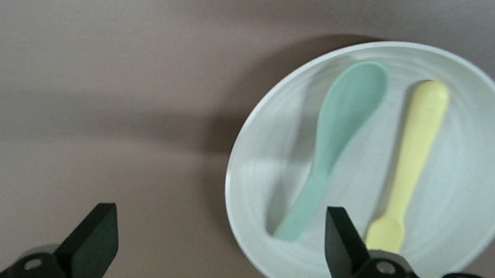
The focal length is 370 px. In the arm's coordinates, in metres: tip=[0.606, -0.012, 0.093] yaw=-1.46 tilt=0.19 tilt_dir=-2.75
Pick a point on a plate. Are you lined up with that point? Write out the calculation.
Plate: at (468, 184)
Spot straight below the gripper: (222, 141)
Gap right in the image ≈ 0.183 m
Gap up in the image ≈ -0.041 m
Image right, in the arm's axes = (cos(yaw), sin(yaw)) = (cos(-1.46), sin(-1.46)) = (0.111, -0.994)
Image up, in the arm's axes = (-sin(yaw), cos(yaw)) = (0.994, 0.111)
Move = gap right * image right + gap up * image up = 0.183 * (0.111, -0.994) + (-0.041) * (0.994, 0.111) = (-0.020, -0.186) m
Goal = tip + move = (0.606, -0.012) + (-0.020, -0.186) = (0.586, -0.198) m
Length of the move = sqrt((-0.020)^2 + (-0.186)^2) = 0.187 m
Lined up (within 0.02 m)? 0.187 >= 0.02, so no
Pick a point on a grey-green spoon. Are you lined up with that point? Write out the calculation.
Grey-green spoon: at (354, 96)
Spot straight below the gripper: (222, 141)
Gap right in the image ≈ 0.086 m
Gap up in the image ≈ 0.034 m
Image right, in the arm's axes = (cos(yaw), sin(yaw)) = (cos(-1.46), sin(-1.46)) = (0.111, -0.994)
Image up, in the arm's axes = (-sin(yaw), cos(yaw)) = (0.994, 0.111)
Move = gap right * image right + gap up * image up = 0.086 * (0.111, -0.994) + 0.034 * (0.994, 0.111) = (0.043, -0.082) m
Goal = tip + move = (0.606, -0.012) + (0.043, -0.082) = (0.649, -0.094) m
Length of the move = sqrt(0.043^2 + (-0.082)^2) = 0.093 m
Lined up (within 0.02 m)? 0.093 >= 0.02, so no
